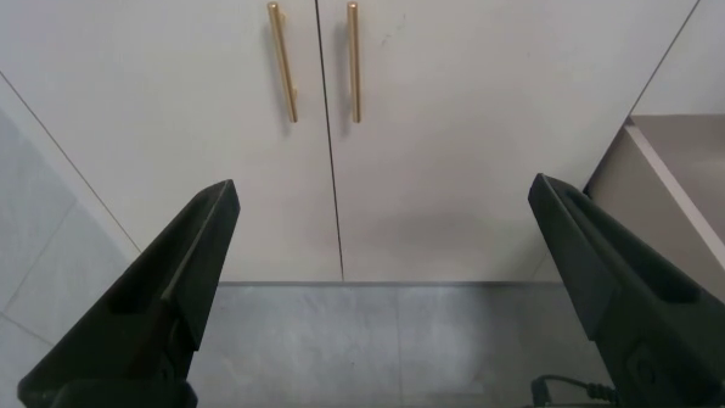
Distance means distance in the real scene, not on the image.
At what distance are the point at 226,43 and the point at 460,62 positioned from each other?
0.876ft

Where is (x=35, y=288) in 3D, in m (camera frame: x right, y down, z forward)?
(-0.470, 0.121, 0.559)

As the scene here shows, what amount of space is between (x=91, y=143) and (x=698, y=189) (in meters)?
0.933

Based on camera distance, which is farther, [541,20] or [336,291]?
[336,291]

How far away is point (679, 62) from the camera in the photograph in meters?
0.476

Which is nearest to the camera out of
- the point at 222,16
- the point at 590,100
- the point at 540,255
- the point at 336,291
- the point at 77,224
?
the point at 222,16

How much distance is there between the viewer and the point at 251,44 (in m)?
0.444

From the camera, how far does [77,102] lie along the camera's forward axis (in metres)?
0.498

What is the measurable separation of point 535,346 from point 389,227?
444 mm

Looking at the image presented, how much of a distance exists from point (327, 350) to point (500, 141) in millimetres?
559

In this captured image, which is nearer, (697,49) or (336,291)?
(697,49)

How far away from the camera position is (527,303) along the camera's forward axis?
919 mm

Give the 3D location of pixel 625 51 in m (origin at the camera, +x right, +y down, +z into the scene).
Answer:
(0.304, -0.175, 0.462)

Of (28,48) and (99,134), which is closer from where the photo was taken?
(28,48)

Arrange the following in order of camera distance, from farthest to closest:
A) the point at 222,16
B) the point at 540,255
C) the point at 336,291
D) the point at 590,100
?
the point at 336,291 → the point at 540,255 → the point at 590,100 → the point at 222,16

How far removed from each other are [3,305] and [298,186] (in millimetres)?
421

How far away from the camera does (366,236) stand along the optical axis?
2.383ft

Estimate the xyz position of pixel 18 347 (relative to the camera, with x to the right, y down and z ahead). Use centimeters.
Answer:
(-47.2, 19.8, 53.3)

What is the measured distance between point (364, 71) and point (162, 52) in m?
0.231

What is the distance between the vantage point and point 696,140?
0.571 meters

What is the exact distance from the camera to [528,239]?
73.9 cm

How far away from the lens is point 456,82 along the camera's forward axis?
0.488 meters

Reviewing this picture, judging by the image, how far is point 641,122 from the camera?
0.543 metres
